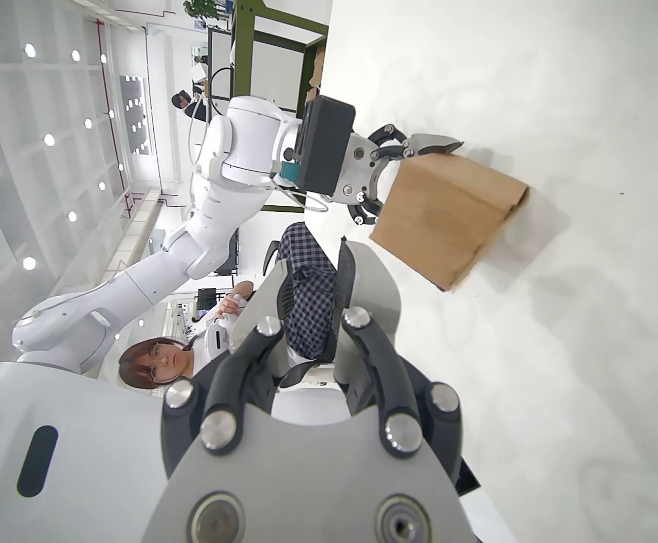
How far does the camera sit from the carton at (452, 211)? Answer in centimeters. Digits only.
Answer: 16.5
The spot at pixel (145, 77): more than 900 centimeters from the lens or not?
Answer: no
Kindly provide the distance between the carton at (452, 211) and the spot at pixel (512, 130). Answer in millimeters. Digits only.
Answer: 113
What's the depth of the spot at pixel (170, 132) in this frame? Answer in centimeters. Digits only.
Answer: 555.5
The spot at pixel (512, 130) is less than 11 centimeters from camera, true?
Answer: no
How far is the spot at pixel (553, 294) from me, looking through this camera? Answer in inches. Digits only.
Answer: 7.0
